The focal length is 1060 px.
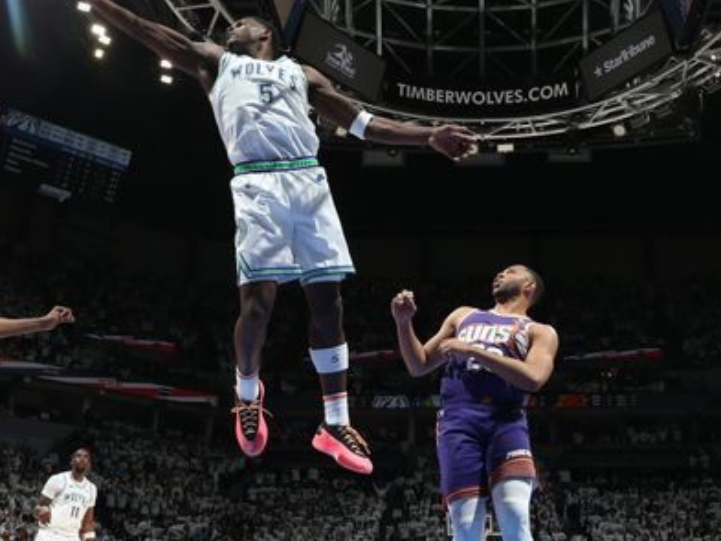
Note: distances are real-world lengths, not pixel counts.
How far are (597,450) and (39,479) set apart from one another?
15605mm

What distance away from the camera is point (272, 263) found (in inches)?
190

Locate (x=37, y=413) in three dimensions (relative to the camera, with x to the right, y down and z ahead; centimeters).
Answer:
(-896, 397, 3074)

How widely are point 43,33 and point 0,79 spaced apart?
2.73m

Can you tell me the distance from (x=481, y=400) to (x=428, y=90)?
467 inches

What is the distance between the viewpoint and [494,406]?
18.7 ft

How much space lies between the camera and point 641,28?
15210mm

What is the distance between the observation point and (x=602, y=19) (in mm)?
21338

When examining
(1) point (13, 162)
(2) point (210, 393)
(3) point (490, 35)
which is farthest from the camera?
(2) point (210, 393)

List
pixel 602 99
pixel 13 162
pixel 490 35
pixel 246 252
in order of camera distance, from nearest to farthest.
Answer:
1. pixel 246 252
2. pixel 602 99
3. pixel 490 35
4. pixel 13 162

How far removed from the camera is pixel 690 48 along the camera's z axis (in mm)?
15167

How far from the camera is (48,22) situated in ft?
78.3

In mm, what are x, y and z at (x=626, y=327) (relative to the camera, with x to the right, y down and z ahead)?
(8319, 1788, 32493)

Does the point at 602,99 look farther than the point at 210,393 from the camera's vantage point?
No

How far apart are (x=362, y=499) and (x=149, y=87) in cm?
1228

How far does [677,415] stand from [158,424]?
1566 centimetres

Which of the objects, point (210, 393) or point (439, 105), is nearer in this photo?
point (439, 105)

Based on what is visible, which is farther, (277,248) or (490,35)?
(490,35)

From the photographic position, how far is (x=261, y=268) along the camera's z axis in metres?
4.81

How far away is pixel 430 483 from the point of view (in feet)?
97.1

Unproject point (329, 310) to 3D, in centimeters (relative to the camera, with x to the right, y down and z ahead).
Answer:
(-15, 19, 515)

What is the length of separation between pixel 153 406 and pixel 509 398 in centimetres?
2798

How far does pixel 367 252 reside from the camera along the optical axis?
117 ft
